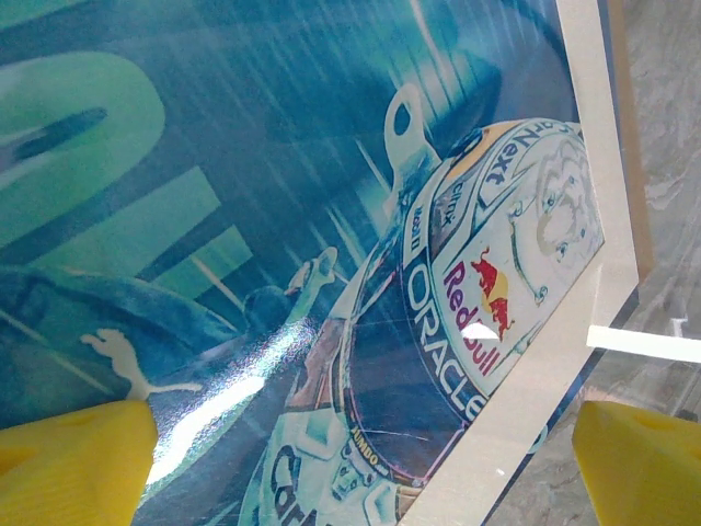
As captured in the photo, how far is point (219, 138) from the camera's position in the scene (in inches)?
3.66

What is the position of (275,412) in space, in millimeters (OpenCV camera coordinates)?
(-21, 40, 114)

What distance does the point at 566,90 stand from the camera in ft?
0.556

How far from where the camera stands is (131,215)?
85mm

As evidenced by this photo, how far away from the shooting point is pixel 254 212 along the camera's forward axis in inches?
3.97

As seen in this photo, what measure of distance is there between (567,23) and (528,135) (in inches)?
1.84

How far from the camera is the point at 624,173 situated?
0.214m

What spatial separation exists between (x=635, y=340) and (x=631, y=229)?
0.078 metres

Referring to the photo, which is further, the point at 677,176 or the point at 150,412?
the point at 677,176

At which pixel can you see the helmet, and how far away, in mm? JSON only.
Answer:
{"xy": [493, 251], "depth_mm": 159}

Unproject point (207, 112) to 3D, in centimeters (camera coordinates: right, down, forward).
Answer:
(-3.1, -3.2, 9.0)

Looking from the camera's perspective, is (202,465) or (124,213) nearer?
(124,213)

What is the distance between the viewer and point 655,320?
278 mm

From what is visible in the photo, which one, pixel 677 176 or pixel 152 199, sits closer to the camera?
pixel 152 199

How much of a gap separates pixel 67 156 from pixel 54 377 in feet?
0.139

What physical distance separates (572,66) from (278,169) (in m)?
0.136

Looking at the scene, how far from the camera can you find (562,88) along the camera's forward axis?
16.8 centimetres

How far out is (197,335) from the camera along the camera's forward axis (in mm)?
98
